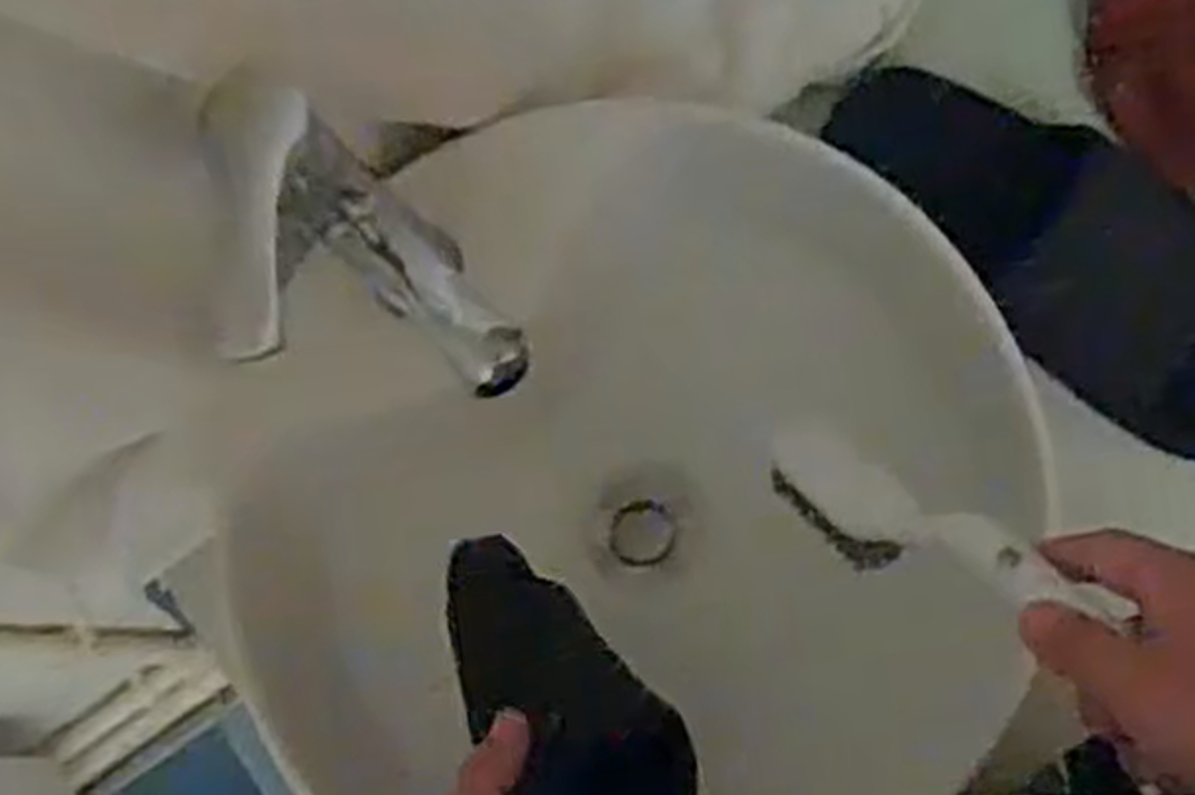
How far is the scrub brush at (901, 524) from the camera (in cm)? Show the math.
Edges: (775, 435), (1125, 629)
True size across the view ≈ 16.1 cm
Size in the image = √((1125 − 775)² + (629 − 435)²) = 400 px
Focal length ≈ 1470 px
Depth = focal length × true size / size in the image = 1470 × 16.1 / 400 = 59.2 cm
